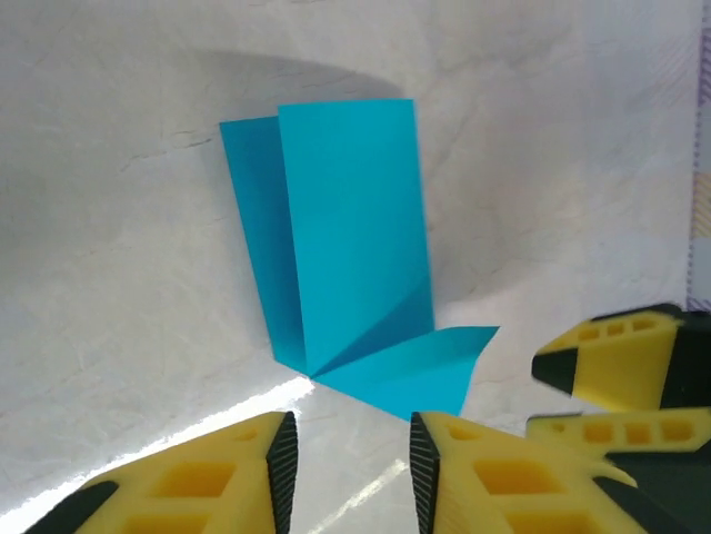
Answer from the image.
I want to know how far point x=643, y=189 is from the camera.
[A] 698 millimetres [B] 423 millimetres [C] 257 millimetres [D] 156 millimetres
B
I want to know how far point x=181, y=488 is from the camera.
[A] 34 millimetres [B] 145 millimetres [C] 70 millimetres
C
I want to know how far point x=258, y=389 is from the camera.
[A] 176 millimetres [B] 274 millimetres
A
